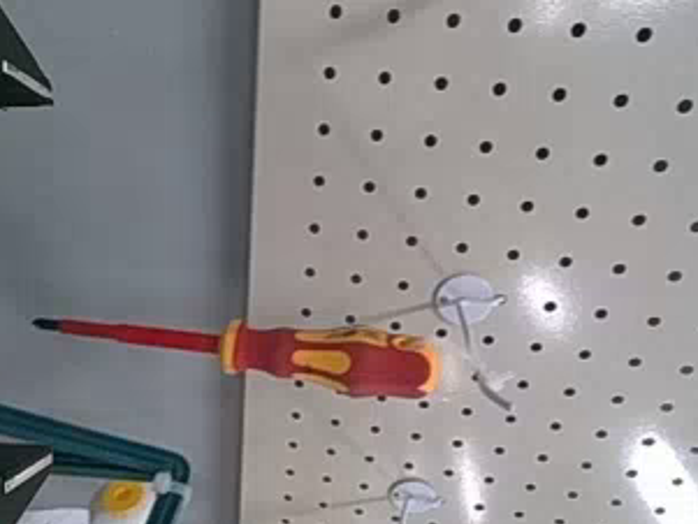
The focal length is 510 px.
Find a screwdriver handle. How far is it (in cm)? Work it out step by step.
Location: (365, 362)
Opposite edges: (220, 354), (438, 366)
Size in pixels = √((438 − 220)² + (366 − 354)²) = 218 px
True size ≈ 9.8 cm
Depth = focal length × true size / size in pixels = 510 × 9.8 / 218 = 22.9 cm
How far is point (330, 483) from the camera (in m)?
0.392
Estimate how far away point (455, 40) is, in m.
0.247
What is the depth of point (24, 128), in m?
0.340
